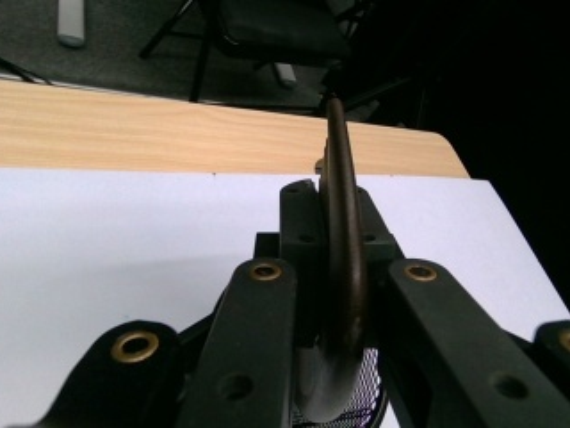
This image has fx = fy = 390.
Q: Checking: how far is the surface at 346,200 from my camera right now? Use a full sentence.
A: From the viewpoint of this photo, the surface at 346,200 is 88 mm away.
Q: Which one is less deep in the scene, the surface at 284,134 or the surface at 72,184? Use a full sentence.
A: Measured from the camera, the closer of the surface at 284,134 and the surface at 72,184 is the surface at 72,184.
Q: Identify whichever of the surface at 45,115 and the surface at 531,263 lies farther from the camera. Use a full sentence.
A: Between the surface at 45,115 and the surface at 531,263, the one lying at greater depth is the surface at 531,263.
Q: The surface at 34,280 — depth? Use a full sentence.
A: Relative to the camera, the surface at 34,280 sits at a depth of 227 mm.
